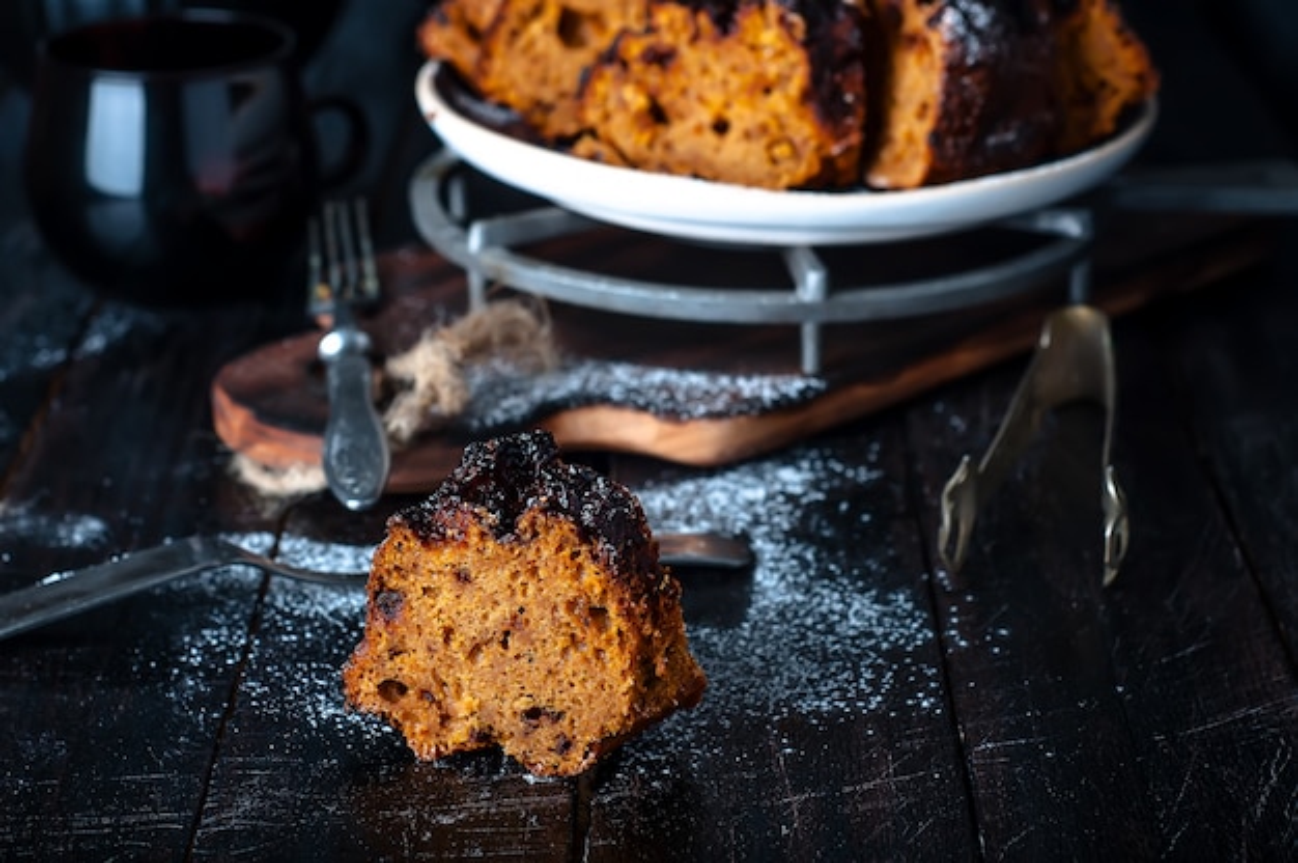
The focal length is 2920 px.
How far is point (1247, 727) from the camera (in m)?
0.736
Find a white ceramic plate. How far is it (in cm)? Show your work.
Location: (764, 206)
Edge pixels: (446, 144), (1124, 162)
Apparent span = sqrt((1124 - 446)^2 + (162 - 144)^2) = 678 px
True span: about 19.8 cm
Distance = focal length * true span / apparent span = 2920 * 19.8 / 678 = 85.3 cm
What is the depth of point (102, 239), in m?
0.933
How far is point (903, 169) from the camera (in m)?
0.860
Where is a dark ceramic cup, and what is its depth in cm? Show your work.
Location: (175, 156)
Edge pixels: (50, 40), (287, 260)
Apparent span = sqrt((287 - 50)^2 + (260 - 40)^2) = 323 px
True span: about 10.3 cm
Distance = focal length * true span / apparent span = 2920 * 10.3 / 323 = 93.1 cm
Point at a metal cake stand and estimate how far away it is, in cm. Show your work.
Location: (710, 301)
Edge pixels: (417, 227), (1083, 295)
Apparent span = sqrt((1083 - 417)^2 + (295 - 227)^2) = 669 px
True span: about 20.0 cm
Distance = focal length * true span / apparent span = 2920 * 20.0 / 669 = 87.3 cm
